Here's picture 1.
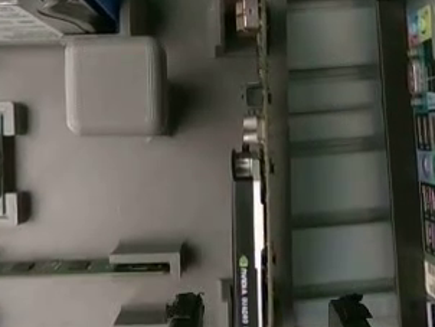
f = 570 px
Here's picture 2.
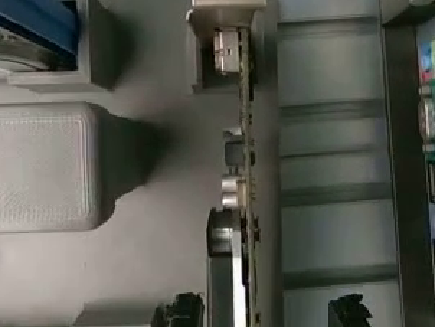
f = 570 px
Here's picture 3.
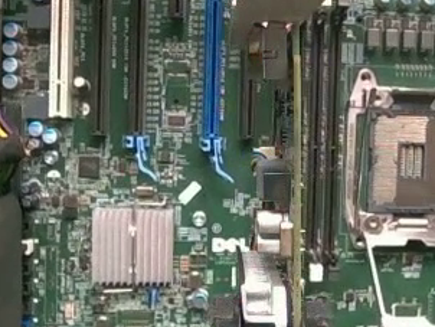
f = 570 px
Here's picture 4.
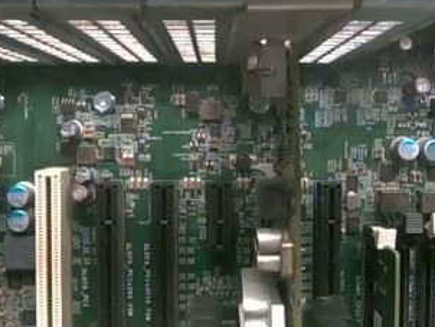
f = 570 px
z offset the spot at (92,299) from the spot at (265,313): 7 cm.
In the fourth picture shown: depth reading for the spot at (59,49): 17 cm.
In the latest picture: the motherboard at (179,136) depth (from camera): 22 cm.
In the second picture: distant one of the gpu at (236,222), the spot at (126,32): The spot at (126,32).
